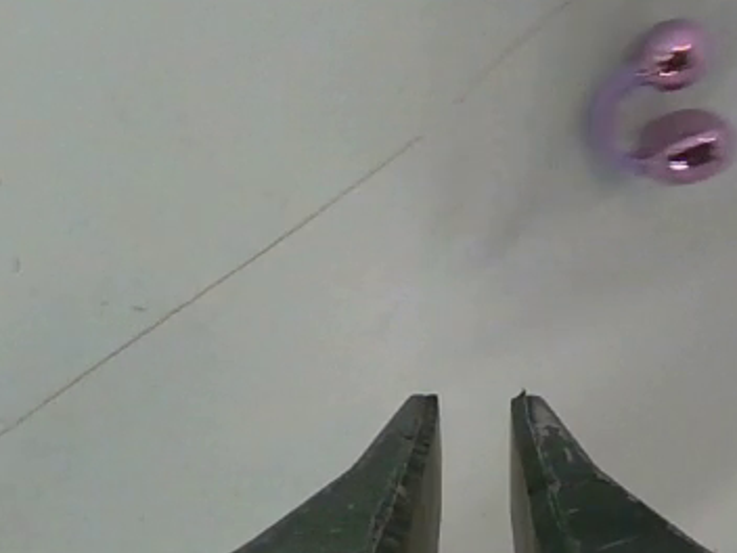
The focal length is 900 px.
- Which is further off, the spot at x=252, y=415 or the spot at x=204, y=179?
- the spot at x=252, y=415
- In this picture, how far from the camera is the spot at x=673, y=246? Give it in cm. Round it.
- 19 centimetres
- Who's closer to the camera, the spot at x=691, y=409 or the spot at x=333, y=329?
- the spot at x=333, y=329
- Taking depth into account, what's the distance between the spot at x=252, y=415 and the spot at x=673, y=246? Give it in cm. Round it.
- 10 centimetres
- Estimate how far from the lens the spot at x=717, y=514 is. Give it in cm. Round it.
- 25 centimetres
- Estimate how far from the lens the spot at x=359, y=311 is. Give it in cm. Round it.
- 16 centimetres
